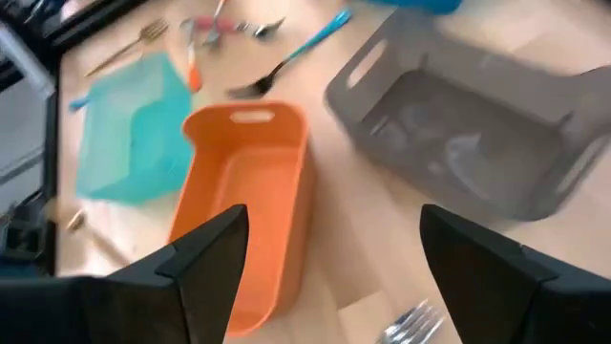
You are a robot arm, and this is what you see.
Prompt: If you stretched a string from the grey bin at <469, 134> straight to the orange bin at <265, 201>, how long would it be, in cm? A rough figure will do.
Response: Looks like 22 cm.

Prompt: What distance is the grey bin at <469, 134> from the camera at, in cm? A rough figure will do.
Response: It's 31 cm away.

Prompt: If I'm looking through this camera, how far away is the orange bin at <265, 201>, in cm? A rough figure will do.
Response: I'd say 35 cm.

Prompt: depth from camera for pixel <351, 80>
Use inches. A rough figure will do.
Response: About 15 in from the camera.

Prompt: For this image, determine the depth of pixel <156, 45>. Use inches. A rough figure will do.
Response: Its depth is about 21 in.

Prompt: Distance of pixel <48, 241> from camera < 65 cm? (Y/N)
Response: Y

